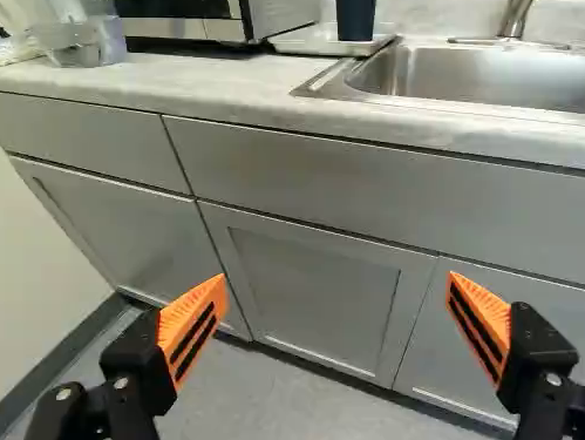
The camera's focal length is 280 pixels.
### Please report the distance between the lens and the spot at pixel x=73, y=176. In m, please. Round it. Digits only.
0.70

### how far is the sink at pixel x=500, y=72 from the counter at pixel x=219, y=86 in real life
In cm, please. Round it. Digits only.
61

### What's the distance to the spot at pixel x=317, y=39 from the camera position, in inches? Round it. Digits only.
21

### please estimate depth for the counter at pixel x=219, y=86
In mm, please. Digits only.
439

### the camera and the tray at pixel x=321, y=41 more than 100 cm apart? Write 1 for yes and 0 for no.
0

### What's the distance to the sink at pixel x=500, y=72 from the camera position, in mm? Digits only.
572

